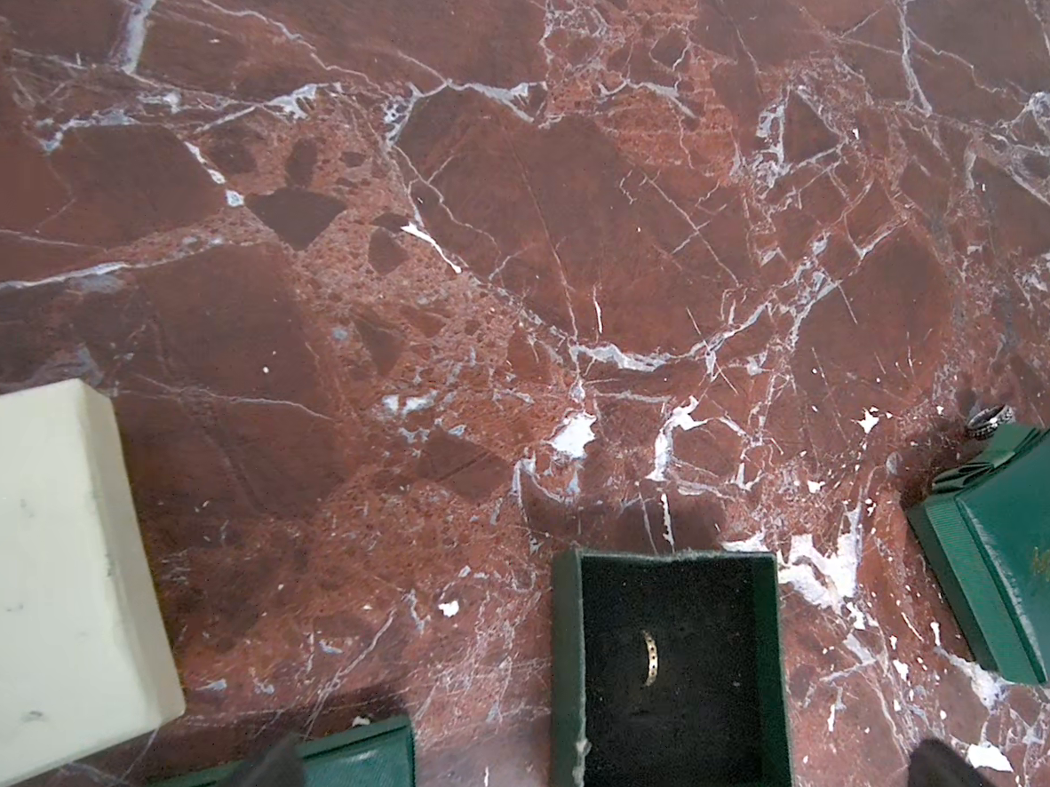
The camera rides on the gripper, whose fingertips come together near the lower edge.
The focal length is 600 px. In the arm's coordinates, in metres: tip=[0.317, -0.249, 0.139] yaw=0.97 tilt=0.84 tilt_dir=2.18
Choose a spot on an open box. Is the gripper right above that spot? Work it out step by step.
Open box: pixel (722, 719)
Going straight down, the gripper lands at: (476, 698)
Gap right in the image: about 0.088 m
Gap up in the image: about -0.008 m
Image right, in the arm's axes = (cos(yaw), sin(yaw)) = (cos(0.97), sin(0.97)) = (0.565, 0.825)
Image up, in the arm's axes = (-sin(yaw), cos(yaw)) = (-0.825, 0.565)
Move = gap right * image right + gap up * image up = 0.088 * (0.565, 0.825) + (-0.008) * (-0.825, 0.565) = (0.056, 0.068) m
Goal = tip + move = (0.317, -0.249) + (0.056, 0.068) = (0.373, -0.181) m
Length of the move = sqrt(0.056^2 + 0.068^2) = 0.088 m
Lined up (within 0.02 m)? 0.088 >= 0.02, so no
